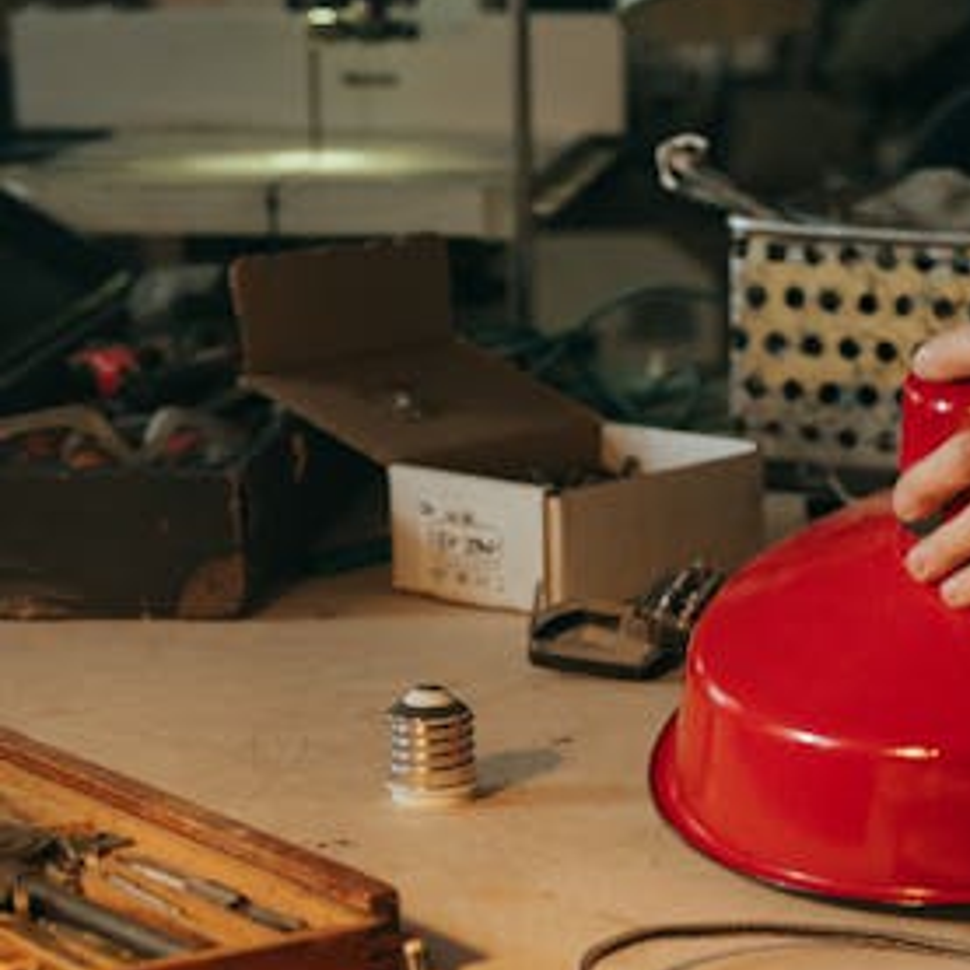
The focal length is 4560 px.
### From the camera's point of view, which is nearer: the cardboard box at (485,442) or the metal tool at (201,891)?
That's the metal tool.

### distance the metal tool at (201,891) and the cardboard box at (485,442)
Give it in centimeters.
Around 60.6 centimeters.

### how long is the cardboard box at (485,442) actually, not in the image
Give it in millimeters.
around 290 millimeters

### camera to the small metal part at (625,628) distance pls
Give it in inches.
About 84.0 inches.

